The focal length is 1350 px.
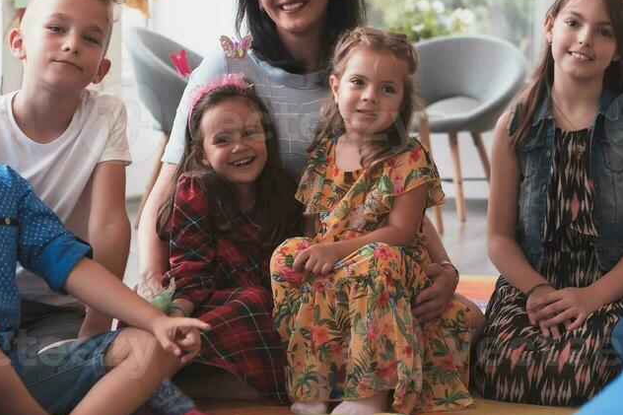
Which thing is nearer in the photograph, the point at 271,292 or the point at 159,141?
the point at 271,292

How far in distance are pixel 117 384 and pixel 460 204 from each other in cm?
332

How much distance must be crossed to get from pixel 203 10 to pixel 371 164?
4037mm

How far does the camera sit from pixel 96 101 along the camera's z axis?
248 cm

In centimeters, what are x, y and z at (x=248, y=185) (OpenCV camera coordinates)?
(-12, -4, 256)

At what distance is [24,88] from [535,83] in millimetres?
950

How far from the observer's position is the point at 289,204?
255 cm

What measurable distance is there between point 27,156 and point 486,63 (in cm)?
319

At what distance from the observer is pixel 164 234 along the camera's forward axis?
2.53 meters

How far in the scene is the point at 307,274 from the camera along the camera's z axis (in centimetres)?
234

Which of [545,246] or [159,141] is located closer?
[545,246]

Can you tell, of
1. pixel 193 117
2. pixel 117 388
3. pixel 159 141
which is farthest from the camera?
pixel 159 141

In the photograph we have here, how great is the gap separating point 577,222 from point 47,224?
986 millimetres

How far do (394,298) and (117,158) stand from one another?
1.81 feet

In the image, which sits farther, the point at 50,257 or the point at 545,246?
the point at 545,246

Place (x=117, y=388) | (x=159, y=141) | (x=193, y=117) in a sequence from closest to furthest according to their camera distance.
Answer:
1. (x=117, y=388)
2. (x=193, y=117)
3. (x=159, y=141)

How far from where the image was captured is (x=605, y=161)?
2.54m

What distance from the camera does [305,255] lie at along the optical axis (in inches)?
91.1

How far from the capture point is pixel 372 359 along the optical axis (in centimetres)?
228

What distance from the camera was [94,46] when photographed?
2.39 meters

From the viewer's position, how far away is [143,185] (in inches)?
238

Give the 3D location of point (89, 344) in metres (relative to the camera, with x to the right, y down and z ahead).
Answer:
(-0.34, 0.21, 2.16)

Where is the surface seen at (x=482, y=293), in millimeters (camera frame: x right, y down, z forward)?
(464, 233, 3659)
